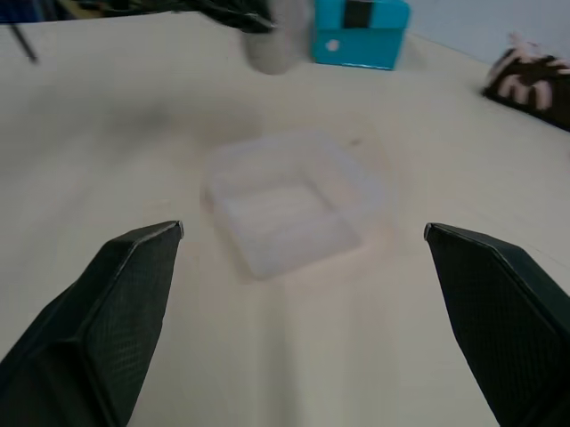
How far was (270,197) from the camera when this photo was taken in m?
0.306

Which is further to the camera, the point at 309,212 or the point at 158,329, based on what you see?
the point at 309,212

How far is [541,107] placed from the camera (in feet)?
1.581

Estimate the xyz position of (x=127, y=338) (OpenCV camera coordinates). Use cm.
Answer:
(-2.9, 2.5, 6.6)

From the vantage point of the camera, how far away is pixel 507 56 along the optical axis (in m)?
0.497

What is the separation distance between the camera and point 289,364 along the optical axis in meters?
0.200

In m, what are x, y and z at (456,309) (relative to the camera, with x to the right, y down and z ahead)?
(0.043, 0.024, 0.083)

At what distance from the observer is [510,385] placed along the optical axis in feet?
0.210

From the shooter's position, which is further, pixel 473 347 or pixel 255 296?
pixel 255 296

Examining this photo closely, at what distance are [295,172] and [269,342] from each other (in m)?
0.174

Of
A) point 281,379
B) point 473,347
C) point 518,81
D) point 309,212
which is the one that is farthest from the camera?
point 518,81

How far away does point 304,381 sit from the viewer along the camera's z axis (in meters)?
0.193

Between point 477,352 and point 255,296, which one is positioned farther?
point 255,296

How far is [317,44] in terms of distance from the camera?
54.0 cm

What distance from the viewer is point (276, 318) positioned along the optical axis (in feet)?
0.728

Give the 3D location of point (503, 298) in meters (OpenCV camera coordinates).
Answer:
(0.043, 0.017, 0.067)

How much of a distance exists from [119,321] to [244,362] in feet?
0.490

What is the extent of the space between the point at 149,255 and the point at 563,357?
0.257 ft

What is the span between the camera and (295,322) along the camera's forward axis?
22.1cm

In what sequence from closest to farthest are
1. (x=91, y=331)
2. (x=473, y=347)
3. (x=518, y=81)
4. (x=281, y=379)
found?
(x=91, y=331) → (x=473, y=347) → (x=281, y=379) → (x=518, y=81)

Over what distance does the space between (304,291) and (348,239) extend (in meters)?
0.063

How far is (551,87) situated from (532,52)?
58mm
